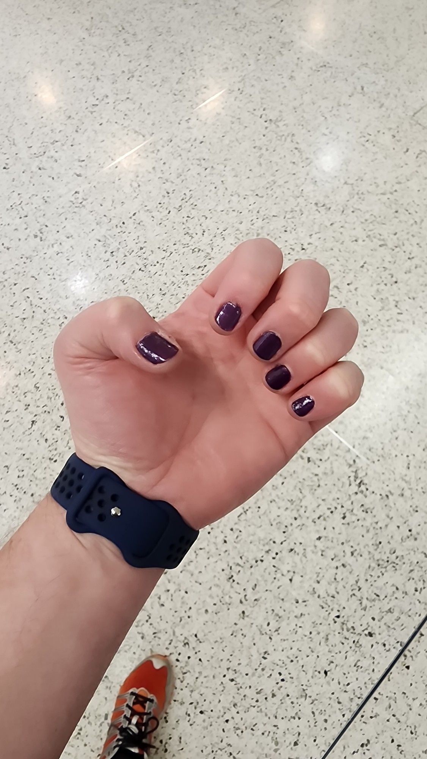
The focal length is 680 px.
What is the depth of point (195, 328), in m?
0.30
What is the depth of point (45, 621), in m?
0.28
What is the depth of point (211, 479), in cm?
29.3
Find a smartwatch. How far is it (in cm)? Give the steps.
Position in the image: (121, 515)
Opposite edges: (57, 477), (185, 553)
Size in pixels = √((185 - 57)² + (553 - 477)²) = 149 px
True size ≈ 6.1 cm
Distance = focal length · true size / size in pixels = 680 · 6.1 / 149 = 27.8 cm
